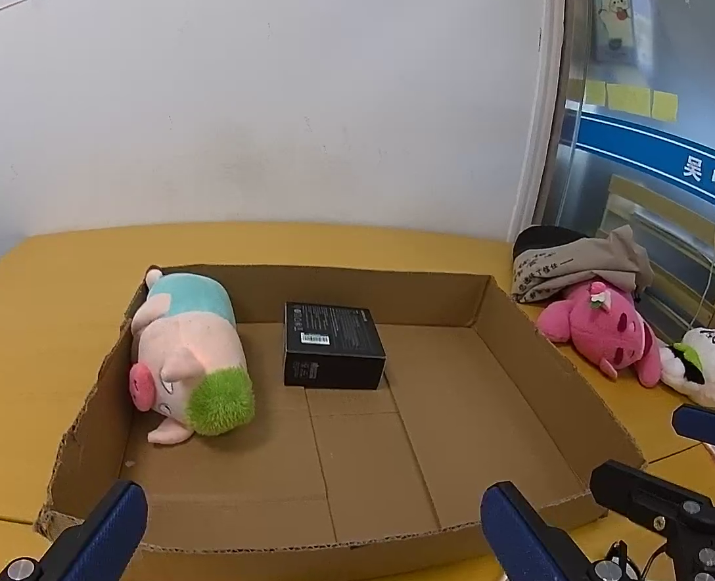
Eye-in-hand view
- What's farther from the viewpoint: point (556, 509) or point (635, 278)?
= point (635, 278)
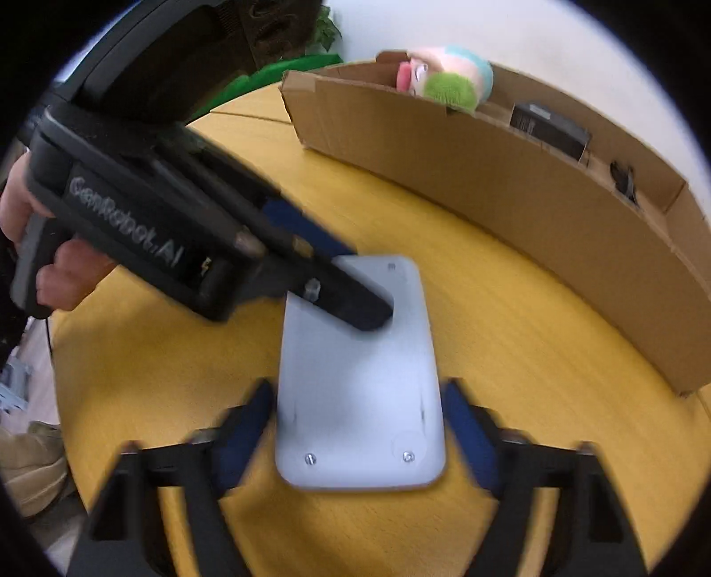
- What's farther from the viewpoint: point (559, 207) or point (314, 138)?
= point (314, 138)
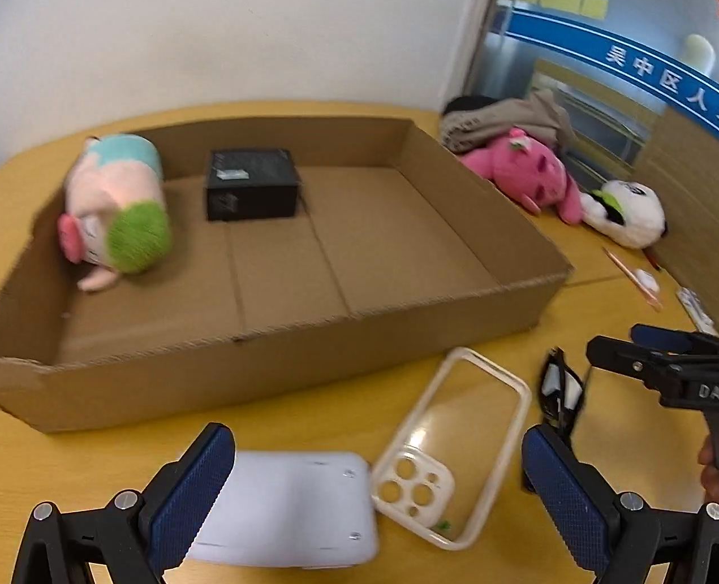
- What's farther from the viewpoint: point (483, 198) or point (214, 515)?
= point (483, 198)
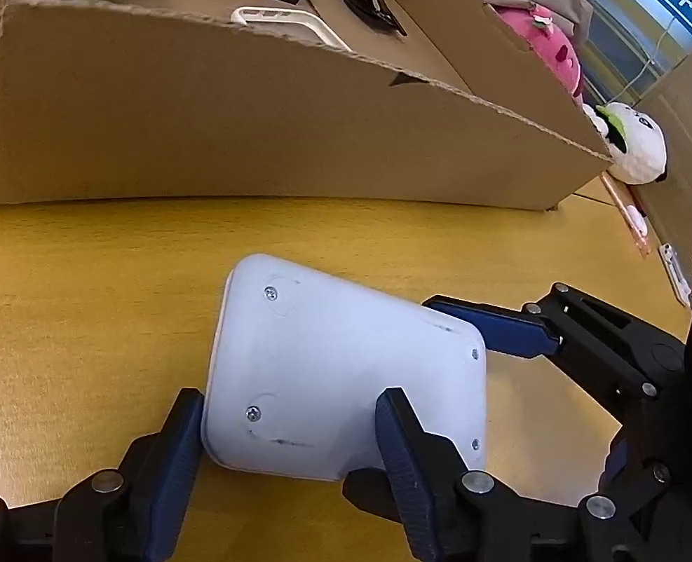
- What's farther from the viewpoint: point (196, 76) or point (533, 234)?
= point (533, 234)
